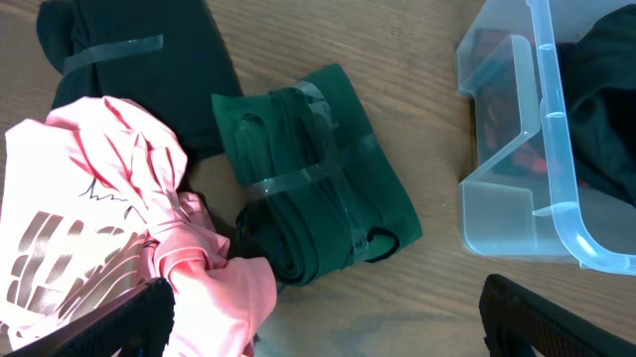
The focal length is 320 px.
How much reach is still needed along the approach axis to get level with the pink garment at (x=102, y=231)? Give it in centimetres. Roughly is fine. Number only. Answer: 11
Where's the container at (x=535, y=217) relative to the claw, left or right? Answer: right
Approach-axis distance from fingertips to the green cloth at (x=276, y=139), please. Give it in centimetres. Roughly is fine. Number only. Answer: 16
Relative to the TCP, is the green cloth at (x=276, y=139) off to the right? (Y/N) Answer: N
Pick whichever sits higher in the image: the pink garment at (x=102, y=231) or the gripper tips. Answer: the pink garment at (x=102, y=231)
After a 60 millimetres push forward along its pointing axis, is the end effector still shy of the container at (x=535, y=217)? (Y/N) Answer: Y
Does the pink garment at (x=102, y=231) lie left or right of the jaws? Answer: left
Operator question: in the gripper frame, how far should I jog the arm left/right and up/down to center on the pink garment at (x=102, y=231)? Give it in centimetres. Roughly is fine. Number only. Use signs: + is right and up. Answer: (-15, -6)
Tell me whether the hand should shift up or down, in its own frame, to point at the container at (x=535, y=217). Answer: down
